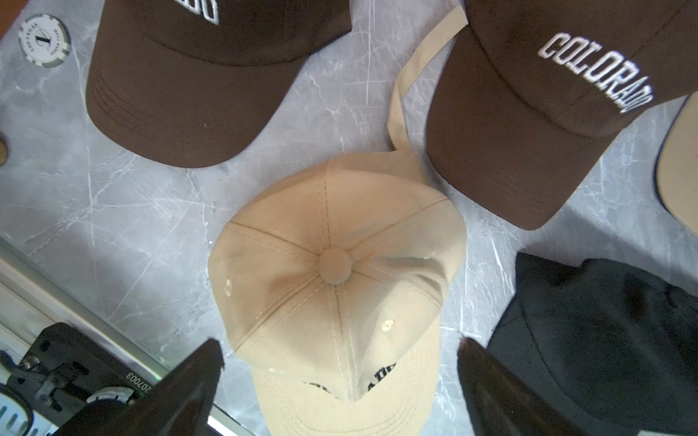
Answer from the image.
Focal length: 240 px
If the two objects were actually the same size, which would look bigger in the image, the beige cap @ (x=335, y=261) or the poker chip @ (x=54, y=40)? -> The beige cap
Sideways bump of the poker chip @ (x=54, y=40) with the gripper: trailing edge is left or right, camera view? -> Right
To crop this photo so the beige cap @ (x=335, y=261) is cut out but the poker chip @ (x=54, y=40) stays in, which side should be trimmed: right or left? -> Right
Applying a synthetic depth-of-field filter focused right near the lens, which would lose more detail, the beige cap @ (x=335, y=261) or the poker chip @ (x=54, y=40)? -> The poker chip
